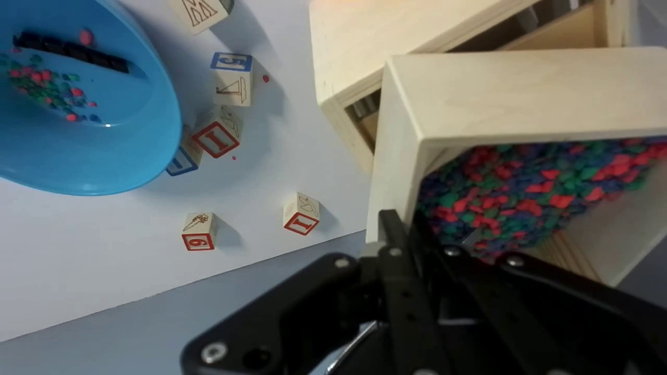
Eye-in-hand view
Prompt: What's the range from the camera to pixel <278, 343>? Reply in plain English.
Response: It's roughly 8.9 cm from the lens.

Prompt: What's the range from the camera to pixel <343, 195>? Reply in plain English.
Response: It's roughly 42.9 cm from the lens.

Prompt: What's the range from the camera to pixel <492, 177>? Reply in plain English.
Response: It's roughly 17.5 cm from the lens.

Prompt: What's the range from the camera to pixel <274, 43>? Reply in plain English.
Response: It's roughly 30.0 cm from the lens.

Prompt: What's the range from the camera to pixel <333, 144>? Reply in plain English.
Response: It's roughly 37.7 cm from the lens.

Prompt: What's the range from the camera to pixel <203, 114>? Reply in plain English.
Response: It's roughly 33.3 cm from the lens.

